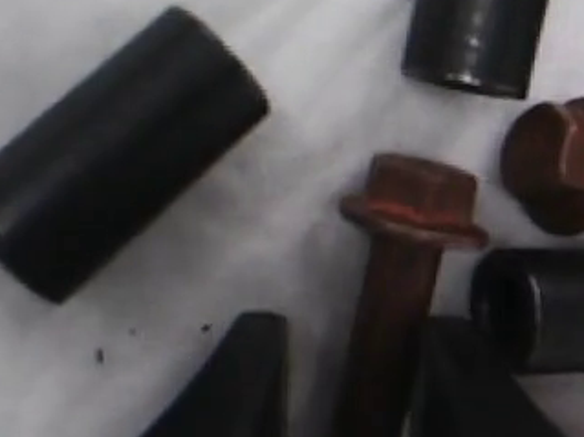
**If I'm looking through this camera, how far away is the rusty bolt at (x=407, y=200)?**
Around 11.4 cm.

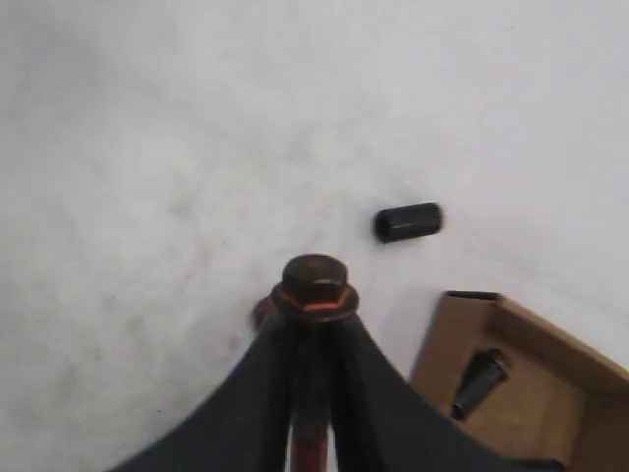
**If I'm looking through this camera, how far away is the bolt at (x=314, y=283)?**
Around 10.0 cm.

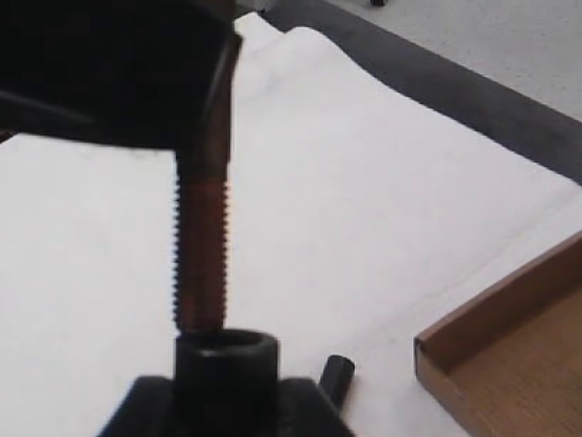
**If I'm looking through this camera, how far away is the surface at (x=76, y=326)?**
Around 48.8 cm.

